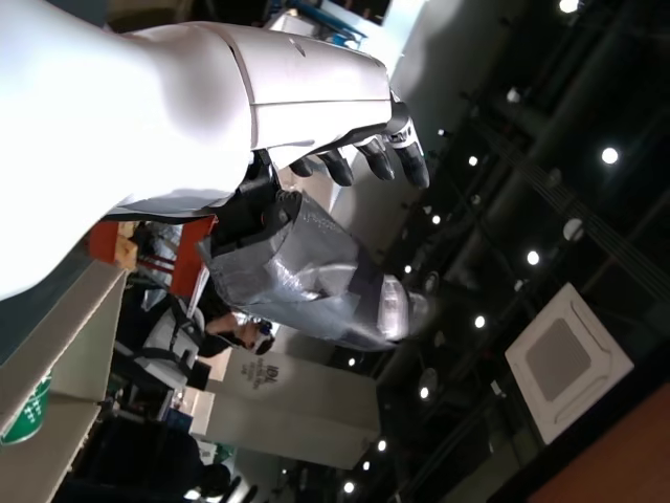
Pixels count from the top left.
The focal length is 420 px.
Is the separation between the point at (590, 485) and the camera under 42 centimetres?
no
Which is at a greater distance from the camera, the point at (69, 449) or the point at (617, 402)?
the point at (617, 402)
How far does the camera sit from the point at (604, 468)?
~58.4 centimetres
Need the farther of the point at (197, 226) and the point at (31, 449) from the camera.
the point at (197, 226)
